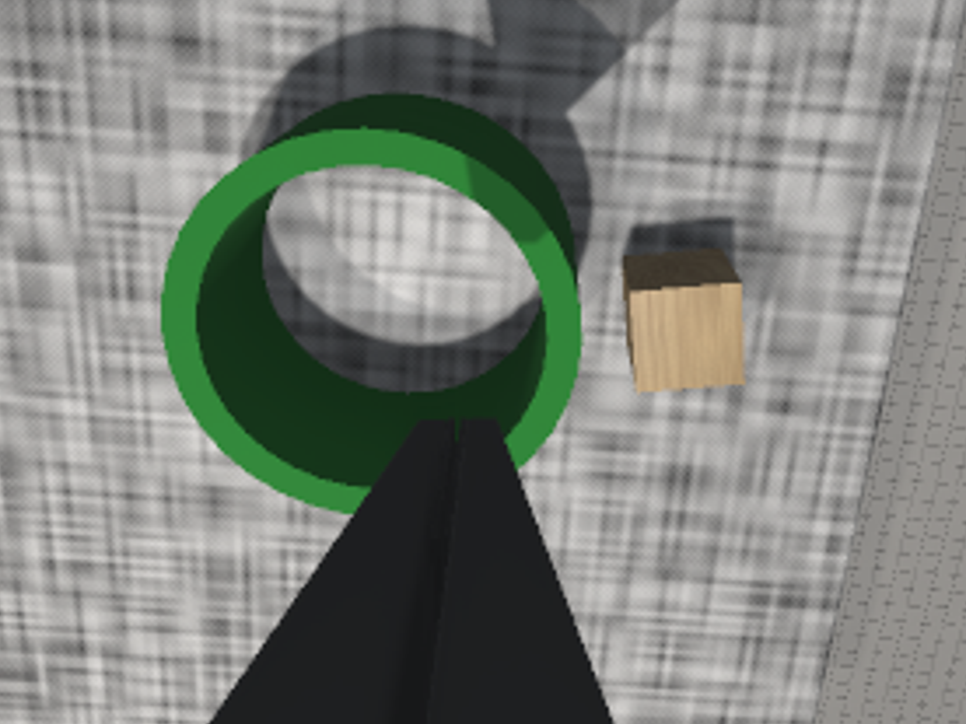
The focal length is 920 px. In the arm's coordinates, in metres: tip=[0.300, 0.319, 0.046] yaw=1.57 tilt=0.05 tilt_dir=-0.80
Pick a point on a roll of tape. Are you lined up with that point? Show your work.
Roll of tape: pixel (295, 393)
Where the gripper would land: (497, 238)
Error right in the image: about -0.051 m
Error up in the image: about -0.034 m
Image right, in the arm's axes = (cos(yaw), sin(yaw)) = (cos(1.57), sin(1.57)) = (0.001, 1.000)
Image up, in the arm's axes = (-sin(yaw), cos(yaw)) = (-1.000, 0.001)
Move = error right * image right + error up * image up = -0.051 * (0.001, 1.000) + (-0.034) * (-1.000, 0.001) = (0.034, -0.051) m
Goal = tip + move = (0.300, 0.319) + (0.034, -0.051) = (0.334, 0.268) m
Distance to move = sqrt(0.034^2 + (-0.051)^2) = 0.061 m
Lined up (within 0.02 m)? 0.061 >= 0.02, so no
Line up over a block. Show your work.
Block: pixel (684, 320)
Where the gripper would land: (497, 238)
Error right in the image: about 0.046 m
Error up in the image: about -0.013 m
Image right, in the arm's axes = (cos(yaw), sin(yaw)) = (cos(1.57), sin(1.57)) = (0.001, 1.000)
Image up, in the arm's axes = (-sin(yaw), cos(yaw)) = (-1.000, 0.001)
Move = error right * image right + error up * image up = 0.046 * (0.001, 1.000) + (-0.013) * (-1.000, 0.001) = (0.013, 0.046) m
Goal = tip + move = (0.300, 0.319) + (0.013, 0.046) = (0.313, 0.365) m
Distance to move = sqrt(0.013^2 + 0.046^2) = 0.048 m
Lined up to begin with (within 0.02 m)? 0.048 >= 0.02, so no
